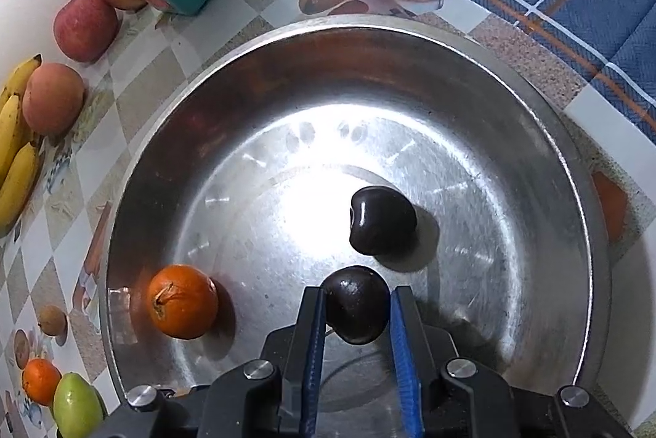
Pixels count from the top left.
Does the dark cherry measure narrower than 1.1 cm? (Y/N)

N

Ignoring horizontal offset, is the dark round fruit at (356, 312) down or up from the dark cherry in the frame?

Down

